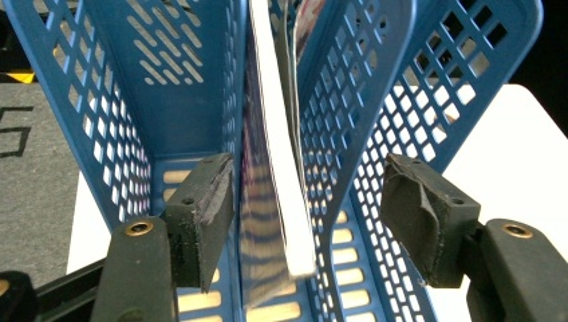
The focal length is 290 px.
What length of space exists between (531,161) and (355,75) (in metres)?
0.48

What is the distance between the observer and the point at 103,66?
197 mm

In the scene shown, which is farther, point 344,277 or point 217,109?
point 344,277

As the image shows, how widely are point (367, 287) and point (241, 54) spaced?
0.30 metres

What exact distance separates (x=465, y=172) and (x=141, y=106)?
463 mm

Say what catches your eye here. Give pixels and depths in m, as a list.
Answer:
- magazine (279,167): 0.088 m

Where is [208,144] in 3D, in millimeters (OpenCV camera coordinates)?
(-93, -21, 359)

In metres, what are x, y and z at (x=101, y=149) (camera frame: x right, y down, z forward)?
(-0.116, -0.007, 0.183)

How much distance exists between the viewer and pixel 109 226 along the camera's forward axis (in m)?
0.19

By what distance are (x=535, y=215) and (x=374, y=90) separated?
43.7 cm

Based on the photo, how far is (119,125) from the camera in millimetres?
227

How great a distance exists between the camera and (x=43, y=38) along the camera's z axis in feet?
0.40

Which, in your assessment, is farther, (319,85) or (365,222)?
(365,222)

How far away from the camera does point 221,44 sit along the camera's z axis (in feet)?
0.77

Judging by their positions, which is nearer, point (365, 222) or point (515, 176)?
point (365, 222)

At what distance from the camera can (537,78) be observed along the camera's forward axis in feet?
3.97

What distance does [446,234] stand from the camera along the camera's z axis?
73 mm

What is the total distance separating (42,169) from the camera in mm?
960
